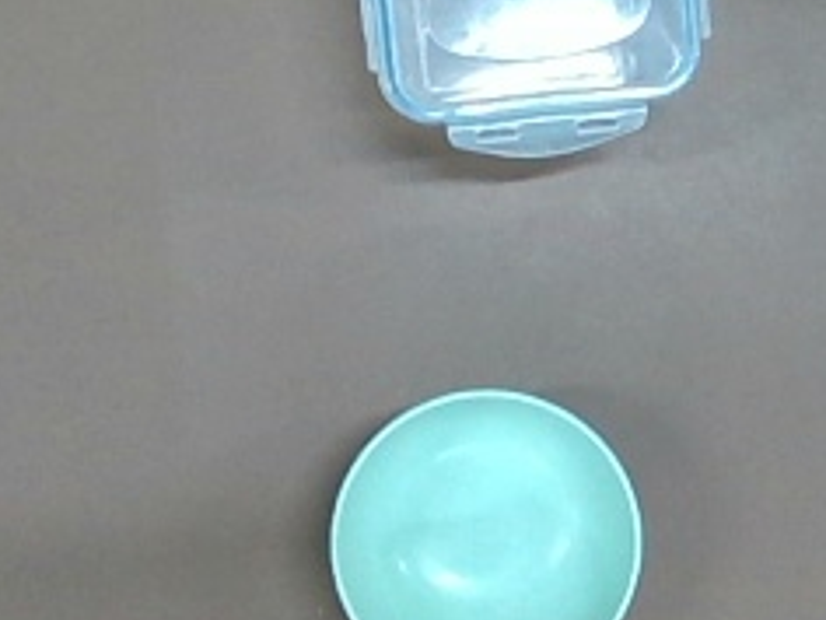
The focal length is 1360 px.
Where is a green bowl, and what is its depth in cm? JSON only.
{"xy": [488, 513], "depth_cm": 61.7}
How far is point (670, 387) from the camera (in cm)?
62.5
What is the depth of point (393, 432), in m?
0.599
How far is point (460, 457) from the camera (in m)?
0.613
